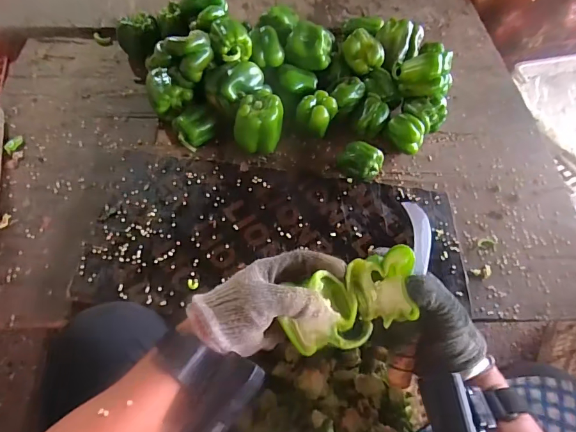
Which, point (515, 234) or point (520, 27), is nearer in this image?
point (515, 234)

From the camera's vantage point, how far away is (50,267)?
563 mm

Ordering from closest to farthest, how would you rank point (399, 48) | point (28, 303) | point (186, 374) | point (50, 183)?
point (186, 374), point (28, 303), point (50, 183), point (399, 48)

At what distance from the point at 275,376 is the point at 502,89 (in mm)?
706

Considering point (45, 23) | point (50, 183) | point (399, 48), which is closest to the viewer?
point (50, 183)

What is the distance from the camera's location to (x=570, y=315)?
58.1cm

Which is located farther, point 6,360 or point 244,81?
point 6,360

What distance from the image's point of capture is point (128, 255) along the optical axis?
562 millimetres

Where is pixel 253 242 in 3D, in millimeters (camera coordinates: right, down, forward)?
(-51, 39, 580)

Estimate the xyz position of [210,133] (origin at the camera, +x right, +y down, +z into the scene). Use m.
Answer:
(-0.134, -0.143, 0.683)

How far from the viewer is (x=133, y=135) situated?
0.692 metres

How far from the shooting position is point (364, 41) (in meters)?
0.705

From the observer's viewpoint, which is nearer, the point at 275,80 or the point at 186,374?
the point at 186,374

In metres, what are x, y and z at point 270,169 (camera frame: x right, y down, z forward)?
(-0.028, -0.076, 0.647)

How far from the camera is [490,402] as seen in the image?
1.120 feet

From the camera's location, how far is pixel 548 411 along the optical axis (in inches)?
16.24

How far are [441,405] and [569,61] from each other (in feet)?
3.332

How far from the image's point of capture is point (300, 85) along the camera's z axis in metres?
0.688

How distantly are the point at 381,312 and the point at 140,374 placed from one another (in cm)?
21.8

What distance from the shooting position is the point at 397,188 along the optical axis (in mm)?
645

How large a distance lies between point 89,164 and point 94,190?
0.058 m

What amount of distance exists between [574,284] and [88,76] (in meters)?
0.915

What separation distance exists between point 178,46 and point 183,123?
11.5 centimetres
